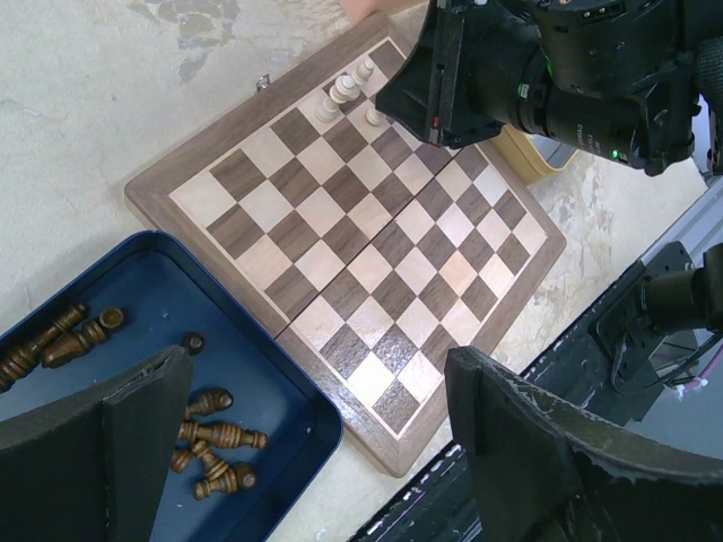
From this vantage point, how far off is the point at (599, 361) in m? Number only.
0.502
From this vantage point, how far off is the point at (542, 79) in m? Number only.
0.253
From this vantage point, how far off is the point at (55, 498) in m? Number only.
0.076
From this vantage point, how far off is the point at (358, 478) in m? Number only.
0.371
